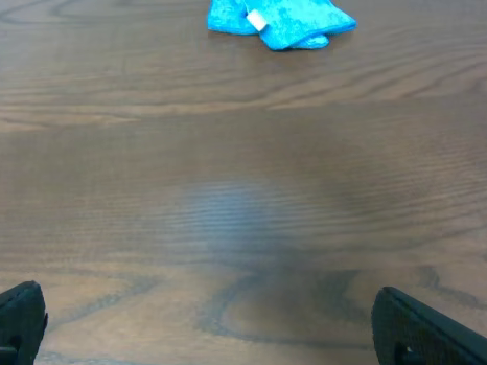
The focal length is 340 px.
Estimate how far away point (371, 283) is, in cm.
26.2
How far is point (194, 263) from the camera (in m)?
0.284
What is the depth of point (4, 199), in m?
0.336
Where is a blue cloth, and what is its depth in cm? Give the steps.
Pixel: (302, 20)
Opposite edges: (207, 25), (355, 25)
Size in pixels = 355 - 207 = 148 px
Actual size ~ 18.3 cm
Depth = focal length * actual size / size in pixels = 340 * 18.3 / 148 = 42.0 cm
